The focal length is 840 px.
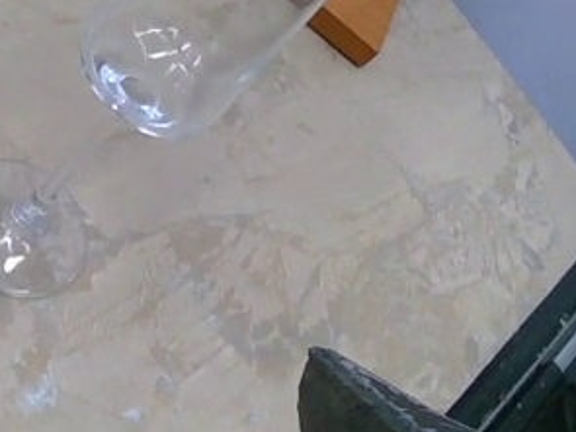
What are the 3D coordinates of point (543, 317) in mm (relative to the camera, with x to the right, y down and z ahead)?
(173, 71, 640)

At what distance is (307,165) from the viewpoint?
1.815ft

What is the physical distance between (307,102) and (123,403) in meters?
0.272

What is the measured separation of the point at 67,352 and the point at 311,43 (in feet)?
1.070

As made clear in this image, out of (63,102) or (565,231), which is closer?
(63,102)

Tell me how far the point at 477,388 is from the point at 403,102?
21.7 centimetres

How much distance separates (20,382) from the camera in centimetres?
35.4

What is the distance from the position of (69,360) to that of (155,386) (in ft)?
0.153

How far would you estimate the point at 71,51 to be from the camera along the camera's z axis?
0.467 m

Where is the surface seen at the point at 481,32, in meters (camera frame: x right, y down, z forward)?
(0.173, -0.171, 0.843)

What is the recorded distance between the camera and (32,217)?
398mm

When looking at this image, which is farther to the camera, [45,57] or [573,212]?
[573,212]

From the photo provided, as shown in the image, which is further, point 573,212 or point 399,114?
point 573,212

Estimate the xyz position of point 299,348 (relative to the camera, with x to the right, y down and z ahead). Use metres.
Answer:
(0.004, 0.073, 0.473)

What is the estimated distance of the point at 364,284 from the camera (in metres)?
0.533

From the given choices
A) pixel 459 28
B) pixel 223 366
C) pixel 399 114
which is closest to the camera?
pixel 223 366

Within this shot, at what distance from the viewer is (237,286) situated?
0.466m

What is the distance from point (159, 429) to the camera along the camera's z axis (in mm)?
391

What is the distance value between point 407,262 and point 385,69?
0.555 feet

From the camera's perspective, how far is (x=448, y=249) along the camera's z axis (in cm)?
60.6

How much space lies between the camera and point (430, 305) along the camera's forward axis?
22.22 inches

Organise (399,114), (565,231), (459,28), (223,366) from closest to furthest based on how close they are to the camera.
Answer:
1. (223,366)
2. (399,114)
3. (565,231)
4. (459,28)

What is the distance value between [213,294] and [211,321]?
1.7 centimetres
